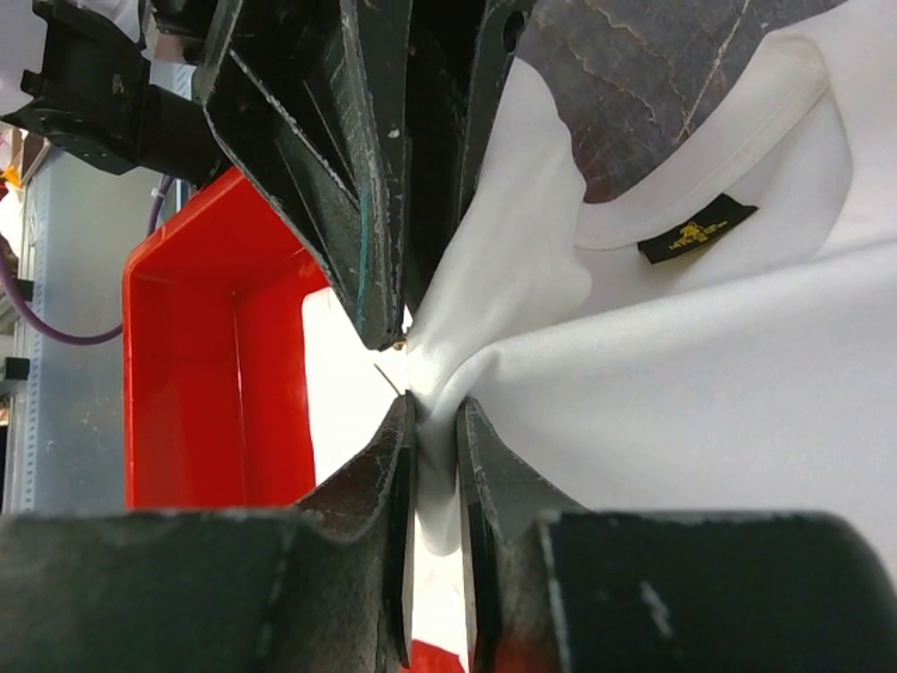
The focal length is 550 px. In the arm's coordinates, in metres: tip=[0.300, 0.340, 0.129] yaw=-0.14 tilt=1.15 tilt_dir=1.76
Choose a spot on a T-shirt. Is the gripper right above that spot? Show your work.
T-shirt: pixel (718, 377)
Going straight down, the gripper lands at: (589, 422)
Offset right in the image ~ 0.058 m
Offset up in the image ~ 0.012 m
Image right, in the arm's axes = (cos(yaw), sin(yaw)) = (cos(-0.14), sin(-0.14)) = (0.990, -0.140)
Image up, in the arm's axes = (-sin(yaw), cos(yaw)) = (0.140, 0.990)
Move = offset right * image right + offset up * image up = 0.058 * (0.990, -0.140) + 0.012 * (0.140, 0.990) = (0.059, 0.004) m
Target = tip + move = (0.300, 0.340) + (0.059, 0.004) = (0.359, 0.344) m
Length of the move = sqrt(0.059**2 + 0.004**2) = 0.059 m
Lined up (within 0.02 m)? 0.059 >= 0.02, so no
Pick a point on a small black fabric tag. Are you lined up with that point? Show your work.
Small black fabric tag: pixel (723, 213)
Going straight down, the gripper lands at: (589, 422)
Offset right in the image ~ 0.061 m
Offset up in the image ~ 0.078 m
Image right, in the arm's axes = (cos(yaw), sin(yaw)) = (cos(-0.14), sin(-0.14)) = (0.990, -0.140)
Image up, in the arm's axes = (-sin(yaw), cos(yaw)) = (0.140, 0.990)
Move = offset right * image right + offset up * image up = 0.061 * (0.990, -0.140) + 0.078 * (0.140, 0.990) = (0.071, 0.069) m
Target = tip + move = (0.300, 0.340) + (0.071, 0.069) = (0.371, 0.409) m
Length of the move = sqrt(0.071**2 + 0.069**2) = 0.099 m
Lined up (within 0.02 m)? 0.099 >= 0.02, so no
